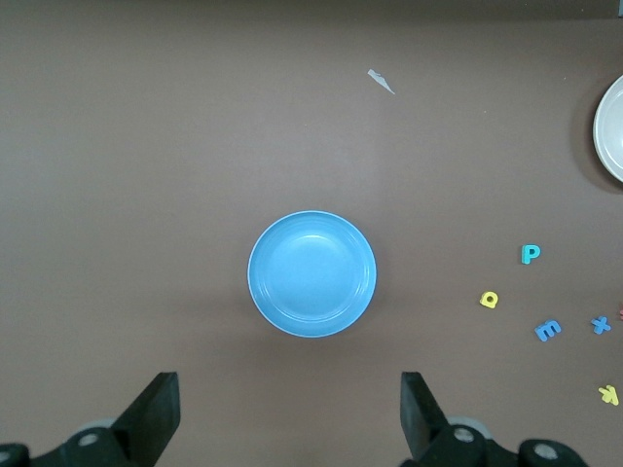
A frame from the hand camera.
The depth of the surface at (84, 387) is 60.8 cm.
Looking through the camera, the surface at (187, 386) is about 61.2 cm away.
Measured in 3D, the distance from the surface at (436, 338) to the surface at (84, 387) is 58.0 cm.
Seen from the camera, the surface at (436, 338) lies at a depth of 61.6 cm.
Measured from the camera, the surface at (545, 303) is 61.7 cm away.
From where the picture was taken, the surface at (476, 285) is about 61.2 cm away.
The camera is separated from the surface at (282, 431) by 62.0 cm.
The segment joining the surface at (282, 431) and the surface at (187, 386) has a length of 17.3 cm.
